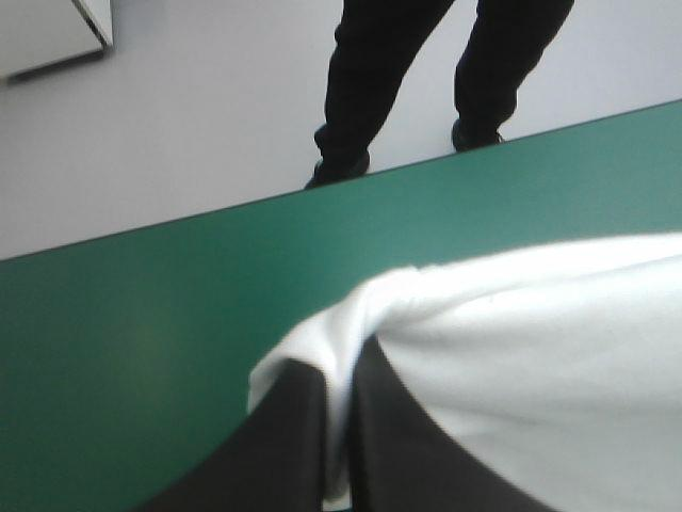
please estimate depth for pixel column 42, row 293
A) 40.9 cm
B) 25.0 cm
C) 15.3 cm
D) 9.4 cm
A) 40.9 cm
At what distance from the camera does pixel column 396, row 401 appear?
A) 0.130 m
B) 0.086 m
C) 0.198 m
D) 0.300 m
B) 0.086 m
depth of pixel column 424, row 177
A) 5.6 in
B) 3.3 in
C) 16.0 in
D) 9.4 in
C) 16.0 in
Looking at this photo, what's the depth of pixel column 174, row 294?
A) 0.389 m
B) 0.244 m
A) 0.389 m
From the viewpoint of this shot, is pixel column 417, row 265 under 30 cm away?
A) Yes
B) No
B) No
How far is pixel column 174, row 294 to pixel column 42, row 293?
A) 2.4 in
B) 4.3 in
B) 4.3 in
